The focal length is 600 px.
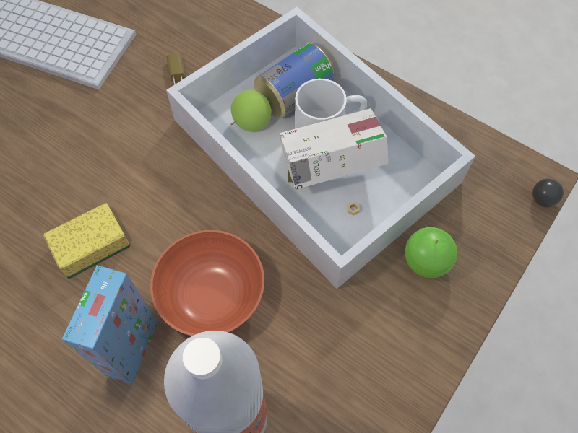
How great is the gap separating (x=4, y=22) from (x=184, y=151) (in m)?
0.413

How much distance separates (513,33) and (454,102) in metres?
0.403

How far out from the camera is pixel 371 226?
0.878 meters

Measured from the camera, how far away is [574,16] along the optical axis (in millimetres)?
2238

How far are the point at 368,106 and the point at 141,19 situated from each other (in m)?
0.435

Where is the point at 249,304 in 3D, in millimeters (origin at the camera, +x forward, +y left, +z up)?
(803, 52, -118)

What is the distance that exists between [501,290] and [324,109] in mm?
385

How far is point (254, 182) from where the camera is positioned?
83.7cm

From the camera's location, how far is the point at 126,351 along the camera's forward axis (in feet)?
2.367

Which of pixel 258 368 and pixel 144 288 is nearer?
pixel 258 368

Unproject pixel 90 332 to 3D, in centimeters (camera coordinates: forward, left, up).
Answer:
(62.6, 20.6, -12.0)

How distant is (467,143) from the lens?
94.8 centimetres

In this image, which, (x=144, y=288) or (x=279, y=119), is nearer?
(x=144, y=288)

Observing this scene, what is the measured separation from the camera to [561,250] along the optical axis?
1.808m

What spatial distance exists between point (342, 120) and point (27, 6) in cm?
61.6

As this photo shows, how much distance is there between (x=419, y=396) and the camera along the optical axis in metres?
0.772

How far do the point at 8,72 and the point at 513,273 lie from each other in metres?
0.864

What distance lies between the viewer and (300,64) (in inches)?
36.27

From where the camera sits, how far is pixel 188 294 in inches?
32.62

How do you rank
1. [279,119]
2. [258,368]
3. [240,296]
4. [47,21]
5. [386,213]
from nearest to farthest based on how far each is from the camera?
[258,368] → [240,296] → [386,213] → [279,119] → [47,21]

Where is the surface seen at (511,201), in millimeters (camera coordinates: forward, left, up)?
(901, -333, 22)

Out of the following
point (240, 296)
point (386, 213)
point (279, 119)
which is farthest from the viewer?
point (279, 119)
